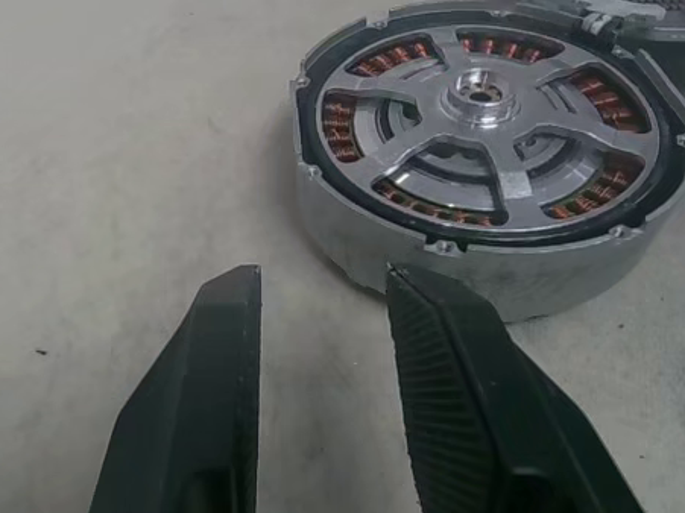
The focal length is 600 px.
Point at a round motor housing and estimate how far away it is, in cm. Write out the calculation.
Pixel: (497, 149)
Opposite edges: (295, 111), (674, 199)
Apparent size = √((674 − 295)² + (199 − 111)²) = 389 px
Real size ≈ 7.5 cm
Distance from the camera = focal length × real size ÷ apparent size = 600 × 7.5 ÷ 389 = 11.6 cm
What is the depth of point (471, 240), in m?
0.103
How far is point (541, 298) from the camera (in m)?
0.111
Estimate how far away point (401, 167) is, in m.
0.121
